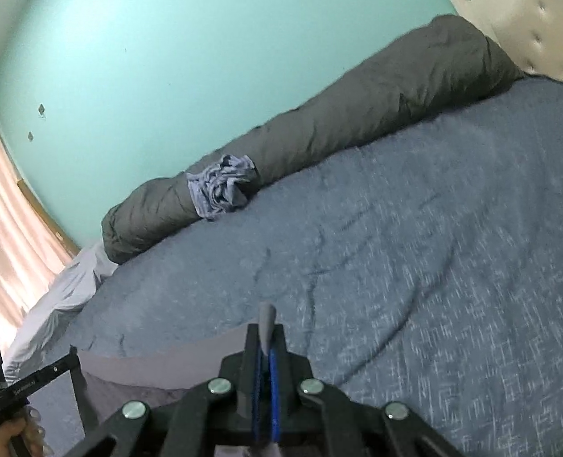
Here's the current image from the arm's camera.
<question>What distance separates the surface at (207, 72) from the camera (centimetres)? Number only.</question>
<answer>100.9</answer>
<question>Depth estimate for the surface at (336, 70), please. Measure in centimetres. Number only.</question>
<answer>92.8</answer>
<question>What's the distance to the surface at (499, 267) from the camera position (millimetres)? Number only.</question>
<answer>218</answer>
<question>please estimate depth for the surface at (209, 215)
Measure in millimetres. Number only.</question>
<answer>892</answer>
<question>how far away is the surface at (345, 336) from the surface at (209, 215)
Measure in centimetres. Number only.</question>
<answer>71.6</answer>
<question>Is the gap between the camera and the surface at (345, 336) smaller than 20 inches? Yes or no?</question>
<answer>yes</answer>
